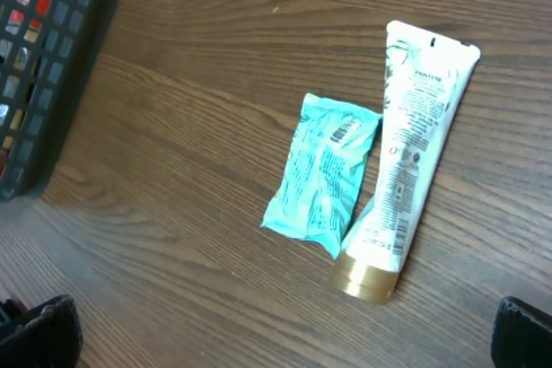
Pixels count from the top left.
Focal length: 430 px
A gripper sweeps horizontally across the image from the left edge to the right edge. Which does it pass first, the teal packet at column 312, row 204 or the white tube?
the teal packet

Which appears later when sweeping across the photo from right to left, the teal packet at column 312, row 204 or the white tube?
the teal packet

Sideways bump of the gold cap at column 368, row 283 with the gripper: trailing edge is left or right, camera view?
left

